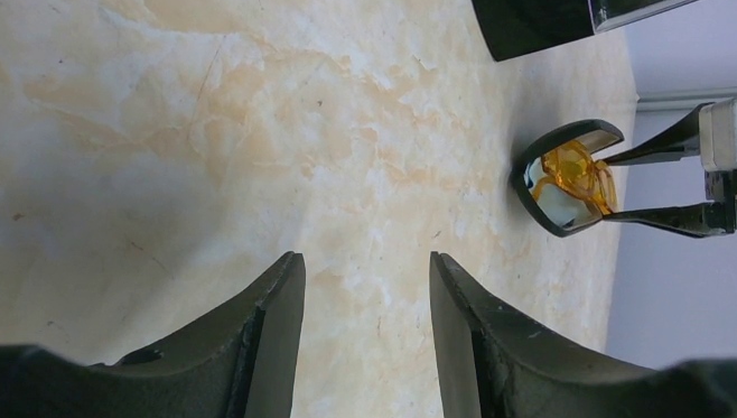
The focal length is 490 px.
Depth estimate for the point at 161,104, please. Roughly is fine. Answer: 14 centimeters
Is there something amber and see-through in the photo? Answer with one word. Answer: Yes
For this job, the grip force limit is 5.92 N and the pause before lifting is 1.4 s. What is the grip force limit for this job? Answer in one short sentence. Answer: The grip force limit is 5.92 N.
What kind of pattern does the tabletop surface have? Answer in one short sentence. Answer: It has a marble-like pattern of cream and tan patches with thin darker veins.
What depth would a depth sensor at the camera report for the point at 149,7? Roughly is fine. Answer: 14 centimeters
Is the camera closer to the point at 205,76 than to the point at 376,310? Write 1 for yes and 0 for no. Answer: 1
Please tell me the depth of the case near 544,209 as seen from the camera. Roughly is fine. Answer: 37 centimeters
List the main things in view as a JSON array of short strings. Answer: ["marble-patterned surface", "open black case", "amber see-through item", "black box-like object", "black gripper fingers at the bottom", "second gripper at the right"]
